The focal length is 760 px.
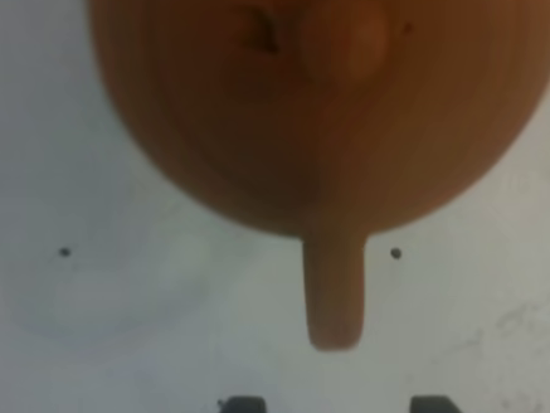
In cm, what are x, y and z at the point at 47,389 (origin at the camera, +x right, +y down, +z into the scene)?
(-7.1, 5.7, 24.5)

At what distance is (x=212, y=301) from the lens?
22.6 centimetres

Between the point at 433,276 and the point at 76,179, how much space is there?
0.340 ft

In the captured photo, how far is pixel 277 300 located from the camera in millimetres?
224

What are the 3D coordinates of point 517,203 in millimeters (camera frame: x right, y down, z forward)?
(66, -1, 205)

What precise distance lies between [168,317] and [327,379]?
0.171ft

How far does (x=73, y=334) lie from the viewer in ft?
0.772

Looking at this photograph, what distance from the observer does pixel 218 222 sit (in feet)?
0.709

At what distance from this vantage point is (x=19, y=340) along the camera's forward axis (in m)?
0.239

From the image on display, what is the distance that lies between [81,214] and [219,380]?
0.066m

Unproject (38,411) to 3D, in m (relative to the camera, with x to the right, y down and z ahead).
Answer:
(-0.075, 0.065, 0.249)

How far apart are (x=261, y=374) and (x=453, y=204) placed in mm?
80

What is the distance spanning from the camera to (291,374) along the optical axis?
234 millimetres

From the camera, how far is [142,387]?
241 millimetres

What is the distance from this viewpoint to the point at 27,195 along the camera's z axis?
21.9 cm

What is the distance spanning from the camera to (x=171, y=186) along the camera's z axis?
0.700 feet

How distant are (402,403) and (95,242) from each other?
4.12 inches
